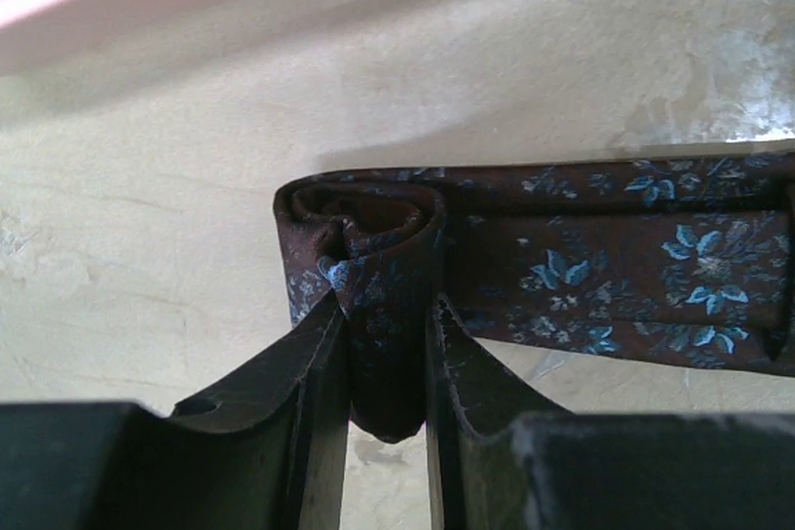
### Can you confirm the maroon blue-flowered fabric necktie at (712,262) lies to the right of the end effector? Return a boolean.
true

